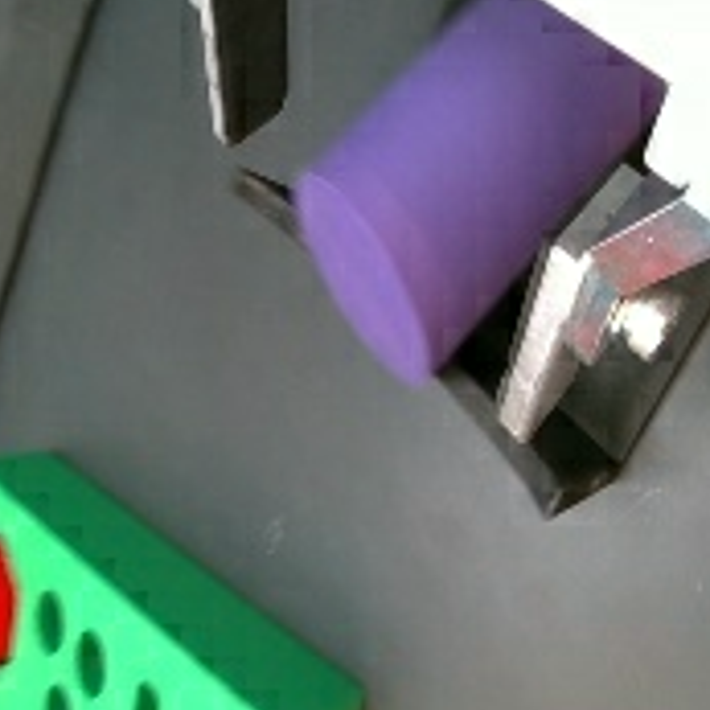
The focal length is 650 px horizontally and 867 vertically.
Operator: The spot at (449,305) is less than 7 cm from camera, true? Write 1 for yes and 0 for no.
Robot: 0
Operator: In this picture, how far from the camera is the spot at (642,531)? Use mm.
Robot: 205 mm.
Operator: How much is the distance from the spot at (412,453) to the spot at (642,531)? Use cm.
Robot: 8.3 cm.
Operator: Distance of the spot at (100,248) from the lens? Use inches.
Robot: 14.0 in.
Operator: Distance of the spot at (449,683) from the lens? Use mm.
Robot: 237 mm.
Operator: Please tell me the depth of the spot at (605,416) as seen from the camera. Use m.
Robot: 0.205 m.
